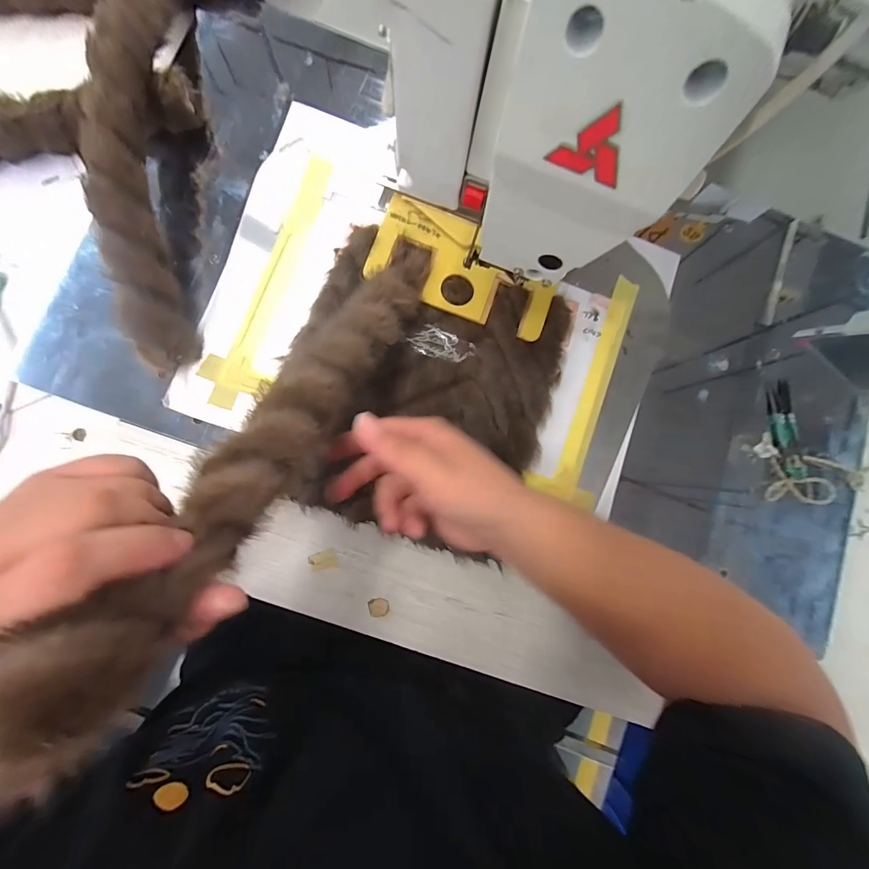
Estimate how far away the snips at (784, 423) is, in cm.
38.7
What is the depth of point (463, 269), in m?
0.367
